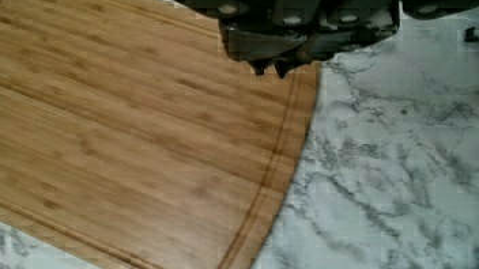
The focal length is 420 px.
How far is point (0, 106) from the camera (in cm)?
48.0
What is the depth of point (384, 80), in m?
0.450
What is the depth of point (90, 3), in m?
0.498
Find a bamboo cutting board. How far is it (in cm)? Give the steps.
Pixel: (106, 135)
Endpoints: (62, 247), (172, 7)
Apparent size = √((172 − 62)² + (247 − 7)²) = 264 px
Physical size ≈ 29.1 cm
Distance from the camera = focal length × physical size ÷ apparent size = 420 × 29.1 ÷ 264 = 46.3 cm
